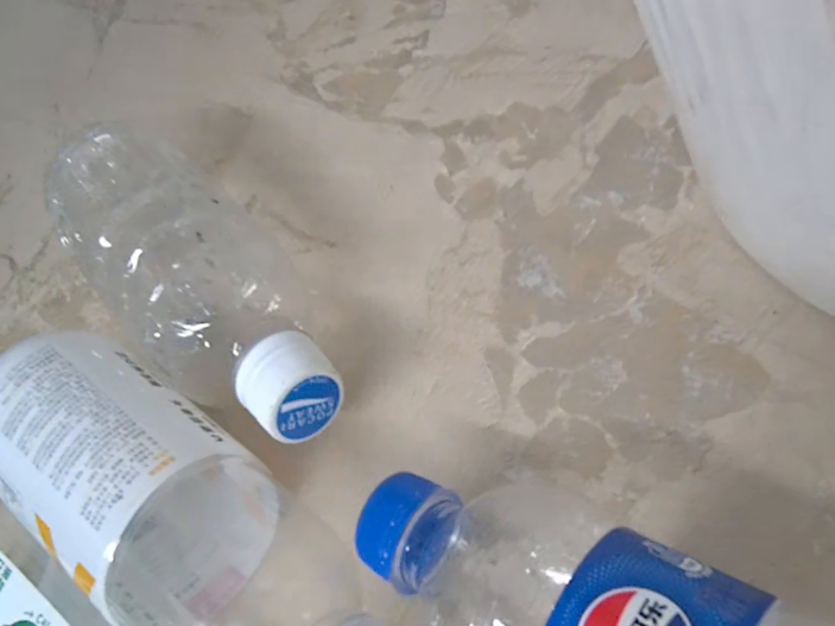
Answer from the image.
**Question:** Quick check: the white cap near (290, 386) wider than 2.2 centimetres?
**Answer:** Yes

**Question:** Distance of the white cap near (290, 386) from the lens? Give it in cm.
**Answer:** 26.2 centimetres

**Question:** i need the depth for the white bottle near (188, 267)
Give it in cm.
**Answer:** 27.6 centimetres

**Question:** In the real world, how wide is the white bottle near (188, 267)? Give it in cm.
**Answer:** 6.1 centimetres

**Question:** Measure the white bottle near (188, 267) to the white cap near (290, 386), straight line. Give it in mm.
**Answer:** 57 millimetres

